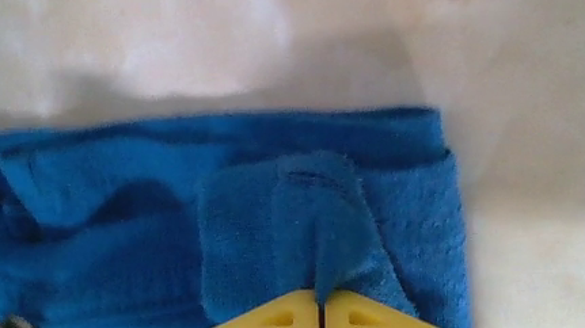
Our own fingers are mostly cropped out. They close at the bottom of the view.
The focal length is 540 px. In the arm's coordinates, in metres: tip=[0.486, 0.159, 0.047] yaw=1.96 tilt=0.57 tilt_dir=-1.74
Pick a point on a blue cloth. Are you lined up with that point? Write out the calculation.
Blue cloth: at (129, 236)
Where the gripper would land: (387, 250)
Error right in the image ≈ -0.065 m
Error up in the image ≈ -0.003 m
Image right, in the arm's axes = (cos(yaw), sin(yaw)) = (cos(1.96), sin(1.96)) = (-0.379, 0.925)
Image up, in the arm's axes = (-sin(yaw), cos(yaw)) = (-0.925, -0.379)
Move = error right * image right + error up * image up = -0.065 * (-0.379, 0.925) + (-0.003) * (-0.925, -0.379) = (0.027, -0.059) m
Target = tip + move = (0.486, 0.159) + (0.027, -0.059) = (0.513, 0.100) m
Distance to move = sqrt(0.027^2 + (-0.059)^2) = 0.065 m
Lined up (within 0.02 m)? 0.065 >= 0.02, so no
